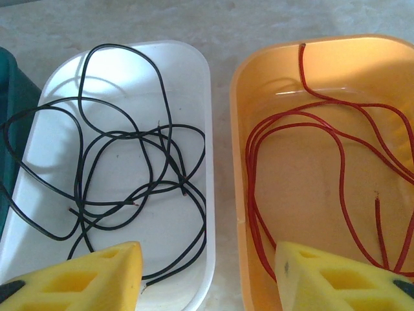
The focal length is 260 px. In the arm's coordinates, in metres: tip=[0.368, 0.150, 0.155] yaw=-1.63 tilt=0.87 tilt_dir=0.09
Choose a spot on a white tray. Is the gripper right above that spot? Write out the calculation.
White tray: at (207, 130)
Spot straight below the gripper: (234, 262)
Offset right in the image ≈ -0.013 m
Offset up in the image ≈ 0.095 m
Image right, in the arm's axes = (cos(yaw), sin(yaw)) = (cos(-1.63), sin(-1.63)) = (-0.059, -0.998)
Image up, in the arm's axes = (-sin(yaw), cos(yaw)) = (0.998, -0.059)
Move = offset right · image right + offset up · image up = -0.013 · (-0.059, -0.998) + 0.095 · (0.998, -0.059) = (0.096, 0.007) m
Target = tip + move = (0.368, 0.150) + (0.096, 0.007) = (0.464, 0.157) m
Length of the move = √(0.096² + 0.007²) = 0.096 m
Lined up (within 0.02 m)? 0.096 ≥ 0.02, so no
